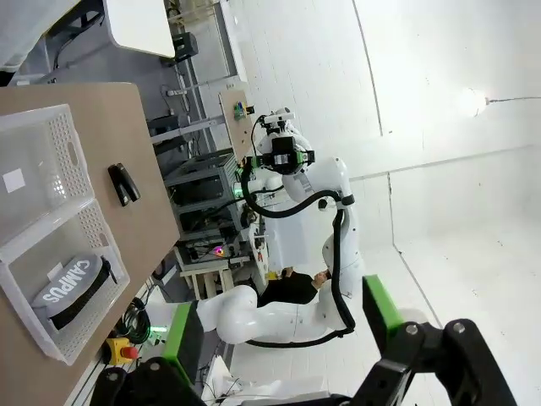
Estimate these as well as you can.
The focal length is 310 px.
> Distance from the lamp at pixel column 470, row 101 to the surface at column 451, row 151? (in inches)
About 50.6 in
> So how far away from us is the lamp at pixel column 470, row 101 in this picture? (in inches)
About 105.6 in
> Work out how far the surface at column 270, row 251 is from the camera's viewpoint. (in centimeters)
About 265.0 cm
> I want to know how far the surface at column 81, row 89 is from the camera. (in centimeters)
About 64.9 cm
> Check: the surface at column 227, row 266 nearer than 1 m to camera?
No
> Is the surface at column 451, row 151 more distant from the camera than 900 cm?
No
